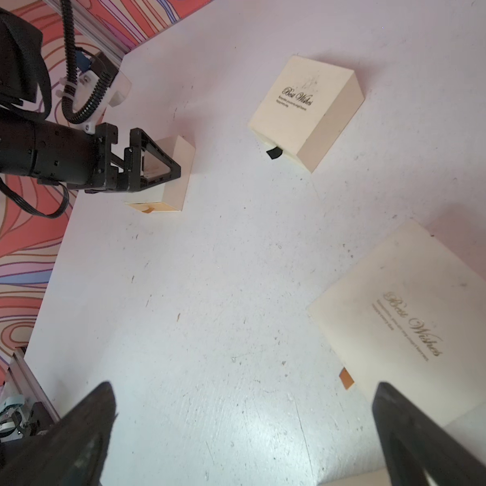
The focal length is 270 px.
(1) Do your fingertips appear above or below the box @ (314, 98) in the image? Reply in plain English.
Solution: The fingertips appear below the box @ (314, 98) in the image.
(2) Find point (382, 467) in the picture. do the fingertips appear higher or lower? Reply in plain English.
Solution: The fingertips are higher in the picture.
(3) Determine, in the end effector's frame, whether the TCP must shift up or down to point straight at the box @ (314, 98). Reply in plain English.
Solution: For pointing at the box @ (314, 98), the required vertical shift in the gripper's frame is up.
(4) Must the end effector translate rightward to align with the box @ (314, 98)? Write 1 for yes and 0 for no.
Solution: 1
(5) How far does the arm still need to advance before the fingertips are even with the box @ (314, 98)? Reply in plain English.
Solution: The approach-axis offset between the TCP and the box @ (314, 98) is 9in.
